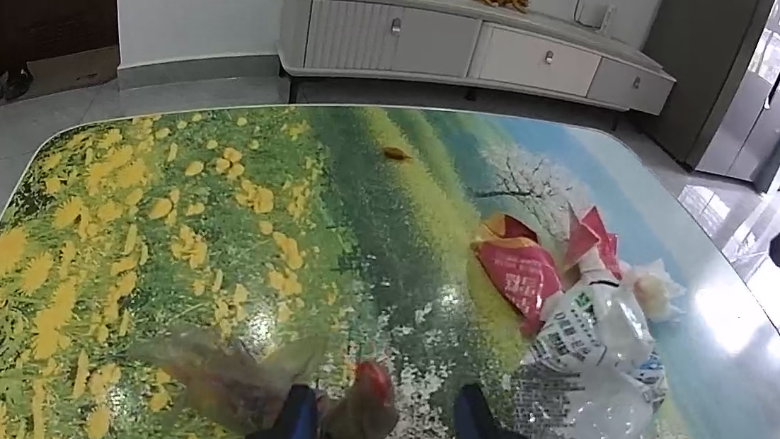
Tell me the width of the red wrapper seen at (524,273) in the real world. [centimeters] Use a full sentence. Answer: From the image, the width of the red wrapper seen at (524,273) is estimated at 3.3 cm.
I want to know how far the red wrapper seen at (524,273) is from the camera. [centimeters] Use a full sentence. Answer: The range from the camera to the red wrapper seen at (524,273) is 21.1 cm.
